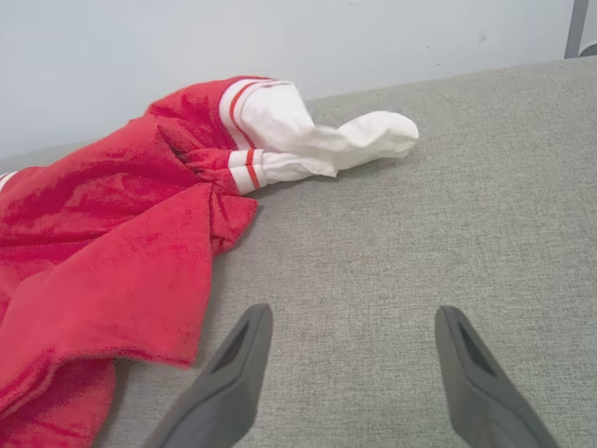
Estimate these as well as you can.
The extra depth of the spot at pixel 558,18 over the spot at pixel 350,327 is 24.7 centimeters.
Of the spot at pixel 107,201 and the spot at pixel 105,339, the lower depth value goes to the spot at pixel 105,339.
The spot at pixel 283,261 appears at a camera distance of 24.9 centimeters.
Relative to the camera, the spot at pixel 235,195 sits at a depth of 28.5 centimeters.
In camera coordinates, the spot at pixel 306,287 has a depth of 23.1 centimeters.
